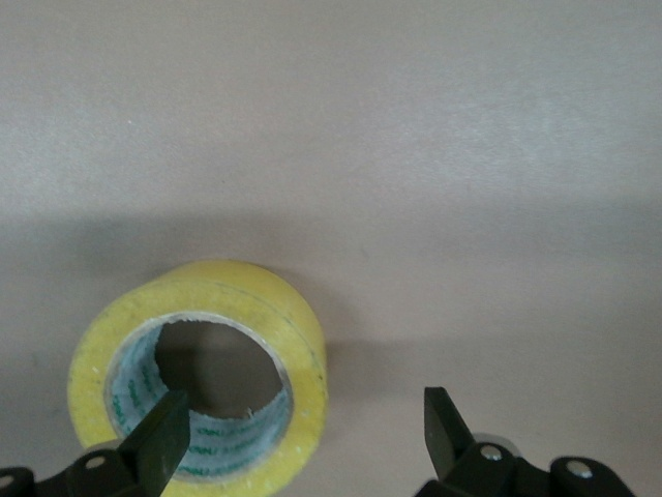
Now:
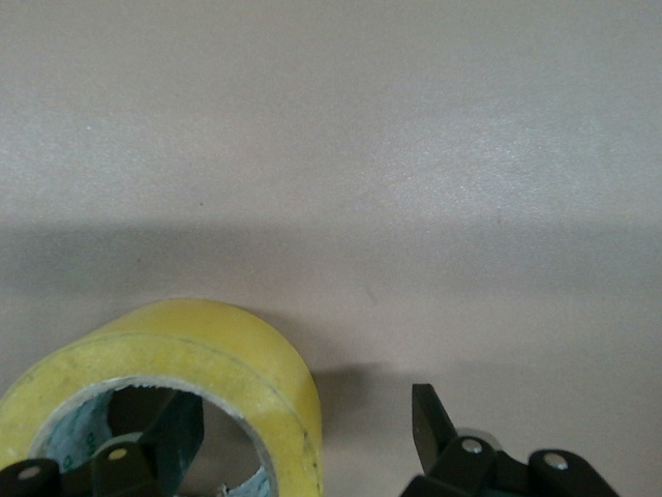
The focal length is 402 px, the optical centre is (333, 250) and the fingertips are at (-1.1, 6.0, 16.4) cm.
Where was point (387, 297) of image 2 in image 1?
[377, 254]
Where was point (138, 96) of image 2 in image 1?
[168, 94]
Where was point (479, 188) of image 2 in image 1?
[451, 162]
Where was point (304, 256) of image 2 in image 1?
[308, 221]
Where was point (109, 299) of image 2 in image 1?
[151, 261]
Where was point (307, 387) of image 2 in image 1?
[312, 323]
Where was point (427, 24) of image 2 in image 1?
[405, 24]
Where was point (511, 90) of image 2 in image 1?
[476, 78]
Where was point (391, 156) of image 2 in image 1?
[377, 137]
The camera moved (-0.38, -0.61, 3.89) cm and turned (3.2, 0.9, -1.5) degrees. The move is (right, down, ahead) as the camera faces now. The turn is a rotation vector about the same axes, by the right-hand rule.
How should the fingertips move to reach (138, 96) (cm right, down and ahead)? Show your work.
In image 1: (168, 94)
Lens distortion: small
Corrected for the turn = (168, 94) rotated by (-3.2, -0.9, 1.5) degrees = (168, 114)
Shift in x = 168 - 138 = 30 px
Pixels from centre = 168 - 333 = -165 px
Depth = (focal length · move right - pixels from centre · move ahead) / shift = (402 · (-0.38) - (-165) · 3.89) / 30 = (-152.76 - (-641.85)) / 30 = 489.09 / 30 = 16.3 cm
Right of the camera = (x - centre x) · depth / focal length = (138 - 333) · 16.3 / 402 = -7.9 cm
Down from the camera = (y - centre y) · depth / focal length = (96 - 250) · 16.3 / 402 = -6.2 cm
Offset = (right, down, depth) - fingertips = (-7.9, -6.2, 16.3) - (-1.1, 6.0, 16.4) = (-6.8, -12.2, -0.1) cm
Is that point where the fingertips would close? no
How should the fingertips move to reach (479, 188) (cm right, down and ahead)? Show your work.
In image 1: (451, 162)
Lens distortion: small
Corrected for the turn = (451, 162) rotated by (-3.2, -0.9, 1.5) degrees = (445, 189)
Shift in x = 445 - 479 = -34 px
Pixels from centre = 445 - 333 = 112 px
Depth = (focal length · move right - pixels from centre · move ahead) / shift = (402 · (-0.38) - 112 · 3.89) / (-34) = (-152.76 - 435.68) / (-34) = -588.44 / (-34) = 17.3 cm
Right of the camera = (x - centre x) · depth / focal length = (479 - 333) · 17.3 / 402 = 6.3 cm
Down from the camera = (y - centre y) · depth / focal length = (188 - 250) · 17.3 / 402 = -2.7 cm
Offset = (right, down, depth) - fingertips = (6.3, -2.7, 17.3) - (-1.1, 6.0, 16.4) = (7.4, -8.7, 0.9) cm
Is that point where the fingertips would close? no
